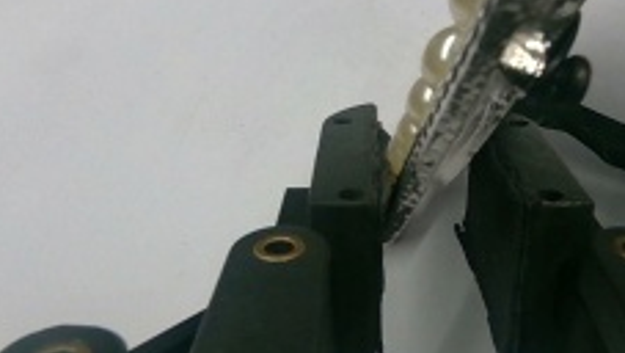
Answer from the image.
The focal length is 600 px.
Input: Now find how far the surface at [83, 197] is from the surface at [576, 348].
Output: 14.5 centimetres
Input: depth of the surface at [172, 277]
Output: 15.7 centimetres
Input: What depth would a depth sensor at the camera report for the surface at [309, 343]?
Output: 6.2 centimetres
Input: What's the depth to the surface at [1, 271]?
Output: 17.3 centimetres
